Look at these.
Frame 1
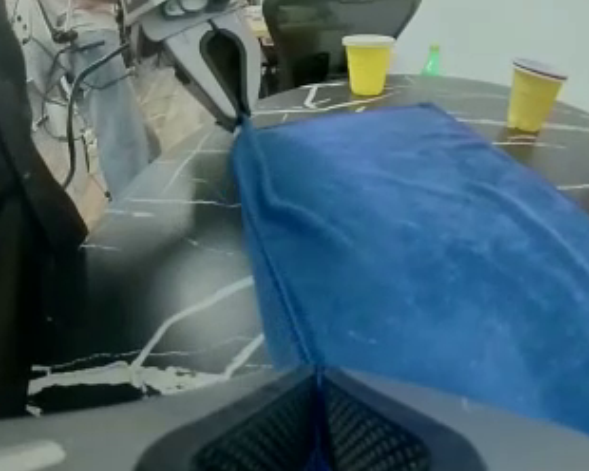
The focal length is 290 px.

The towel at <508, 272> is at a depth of 15.2 cm.
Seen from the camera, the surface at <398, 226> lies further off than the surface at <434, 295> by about 4.2 cm.
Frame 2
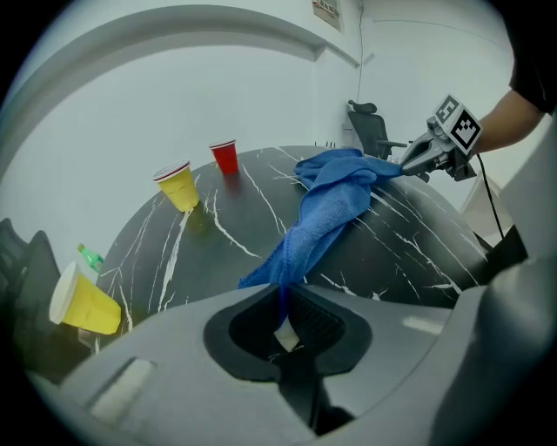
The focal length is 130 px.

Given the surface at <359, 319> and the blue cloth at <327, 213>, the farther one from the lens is the blue cloth at <327, 213>.
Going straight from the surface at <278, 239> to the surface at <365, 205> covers 12.9 cm.
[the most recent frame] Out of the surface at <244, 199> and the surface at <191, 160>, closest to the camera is the surface at <244, 199>.
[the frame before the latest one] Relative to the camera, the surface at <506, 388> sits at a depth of 10.7 cm.
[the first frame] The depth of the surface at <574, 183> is 20.9 cm.
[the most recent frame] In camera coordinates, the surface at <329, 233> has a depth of 13.9 cm.
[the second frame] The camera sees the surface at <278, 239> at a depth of 15.9 cm.
